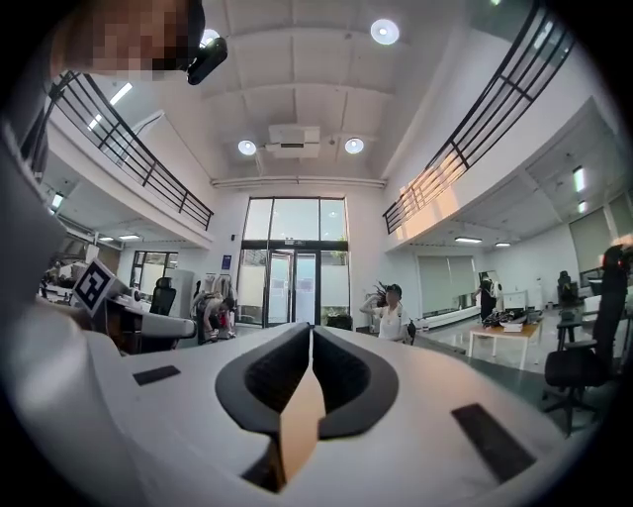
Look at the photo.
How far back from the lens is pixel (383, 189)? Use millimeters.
4520
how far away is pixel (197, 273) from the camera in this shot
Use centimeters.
386.5
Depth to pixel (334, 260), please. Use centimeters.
436.9
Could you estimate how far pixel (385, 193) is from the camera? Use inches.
173.7
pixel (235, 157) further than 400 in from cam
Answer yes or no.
no
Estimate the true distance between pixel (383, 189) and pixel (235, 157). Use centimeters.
521.9
